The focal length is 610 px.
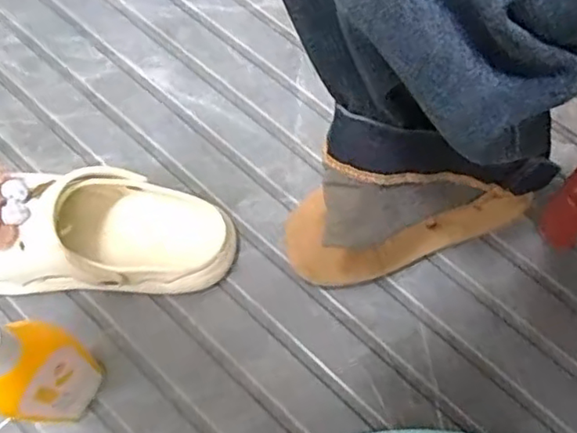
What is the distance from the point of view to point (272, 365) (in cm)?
53.7

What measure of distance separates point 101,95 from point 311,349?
351mm

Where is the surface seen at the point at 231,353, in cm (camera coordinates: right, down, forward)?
(-5.0, 12.0, 54.4)

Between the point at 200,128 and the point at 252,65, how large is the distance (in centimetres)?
9.4

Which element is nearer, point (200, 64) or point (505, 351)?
point (505, 351)

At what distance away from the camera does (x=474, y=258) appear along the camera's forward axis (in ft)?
1.90

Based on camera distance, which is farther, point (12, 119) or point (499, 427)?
point (12, 119)

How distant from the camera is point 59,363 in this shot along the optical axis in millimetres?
435

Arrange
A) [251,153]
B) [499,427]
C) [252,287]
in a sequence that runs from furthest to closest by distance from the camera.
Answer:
[251,153] → [252,287] → [499,427]

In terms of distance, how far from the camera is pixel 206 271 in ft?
1.77

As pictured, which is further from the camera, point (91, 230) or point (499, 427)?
point (91, 230)

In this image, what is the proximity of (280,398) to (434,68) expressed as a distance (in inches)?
13.96

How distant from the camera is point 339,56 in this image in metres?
0.31

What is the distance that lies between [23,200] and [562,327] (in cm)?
48.8

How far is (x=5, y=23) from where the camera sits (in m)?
0.70

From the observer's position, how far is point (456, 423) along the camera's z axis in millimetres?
508

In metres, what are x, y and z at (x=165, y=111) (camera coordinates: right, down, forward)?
(-0.130, -0.111, 0.648)

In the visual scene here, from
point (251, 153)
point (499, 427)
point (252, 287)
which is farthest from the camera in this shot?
point (251, 153)

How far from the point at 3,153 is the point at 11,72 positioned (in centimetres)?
10.8

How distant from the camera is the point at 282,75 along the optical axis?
66.4 cm

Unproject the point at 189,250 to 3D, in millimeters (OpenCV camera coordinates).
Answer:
(-87, 30, 541)

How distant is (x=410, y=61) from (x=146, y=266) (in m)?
0.35

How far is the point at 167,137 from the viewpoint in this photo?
63.8 cm
